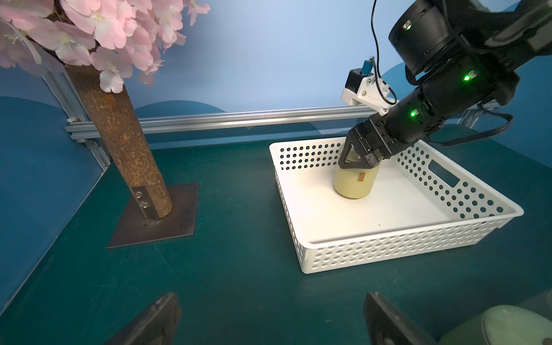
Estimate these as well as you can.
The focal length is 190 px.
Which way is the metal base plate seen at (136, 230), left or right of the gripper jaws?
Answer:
left
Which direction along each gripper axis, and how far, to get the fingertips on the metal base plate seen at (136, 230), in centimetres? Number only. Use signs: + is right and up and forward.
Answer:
[-23.7, -12.7, 20.8]
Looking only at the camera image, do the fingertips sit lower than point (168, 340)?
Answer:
No.
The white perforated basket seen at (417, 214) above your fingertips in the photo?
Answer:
Yes.
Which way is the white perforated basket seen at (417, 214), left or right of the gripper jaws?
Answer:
right
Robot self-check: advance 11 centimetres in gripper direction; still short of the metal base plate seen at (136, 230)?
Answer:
Yes.
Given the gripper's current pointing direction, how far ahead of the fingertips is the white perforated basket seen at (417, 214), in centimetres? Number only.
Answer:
24.2
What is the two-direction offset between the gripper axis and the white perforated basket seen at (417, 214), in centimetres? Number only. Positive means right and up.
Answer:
[27.4, -12.0]
